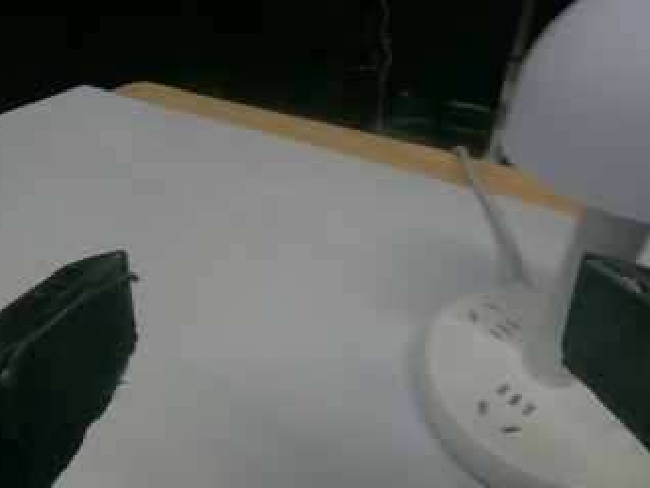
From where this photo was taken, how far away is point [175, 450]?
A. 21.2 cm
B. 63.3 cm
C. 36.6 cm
A
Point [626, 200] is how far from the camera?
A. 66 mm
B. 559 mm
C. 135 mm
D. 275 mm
C
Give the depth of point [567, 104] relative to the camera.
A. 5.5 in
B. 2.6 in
A
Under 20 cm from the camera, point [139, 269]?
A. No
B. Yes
A
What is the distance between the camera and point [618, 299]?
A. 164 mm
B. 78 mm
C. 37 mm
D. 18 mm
B
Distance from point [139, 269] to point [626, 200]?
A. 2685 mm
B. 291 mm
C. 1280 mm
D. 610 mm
B
